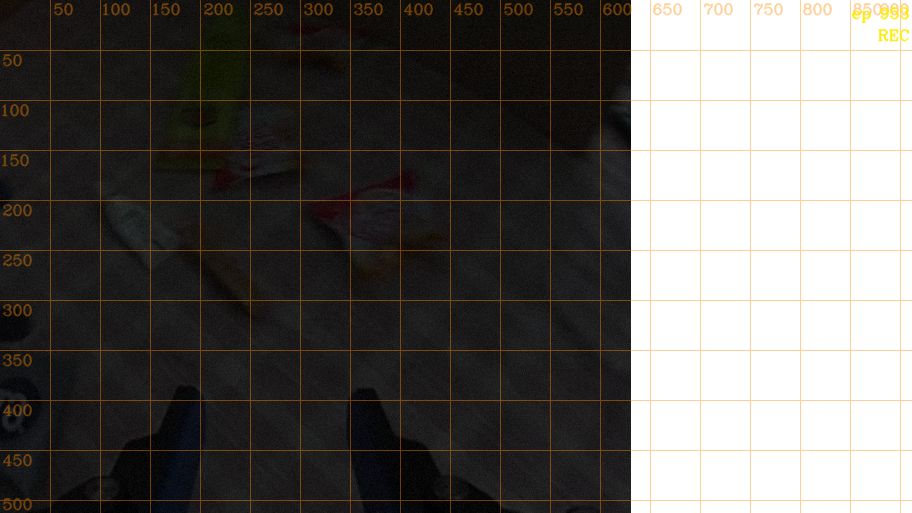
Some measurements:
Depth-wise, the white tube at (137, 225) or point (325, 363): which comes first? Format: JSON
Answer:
{"answer": "point (325, 363)"}
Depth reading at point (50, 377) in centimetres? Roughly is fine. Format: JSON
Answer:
{"answer_cm": 21}
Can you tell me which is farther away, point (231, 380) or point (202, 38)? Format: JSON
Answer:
{"answer": "point (202, 38)"}
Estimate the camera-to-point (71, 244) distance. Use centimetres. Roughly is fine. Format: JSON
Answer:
{"answer_cm": 25}
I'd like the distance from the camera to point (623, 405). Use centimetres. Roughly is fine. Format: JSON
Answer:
{"answer_cm": 20}
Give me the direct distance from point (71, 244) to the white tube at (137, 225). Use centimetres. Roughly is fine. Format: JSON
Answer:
{"answer_cm": 4}
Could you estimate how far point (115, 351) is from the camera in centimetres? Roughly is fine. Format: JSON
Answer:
{"answer_cm": 22}
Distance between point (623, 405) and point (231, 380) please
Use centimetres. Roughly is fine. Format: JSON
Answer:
{"answer_cm": 20}
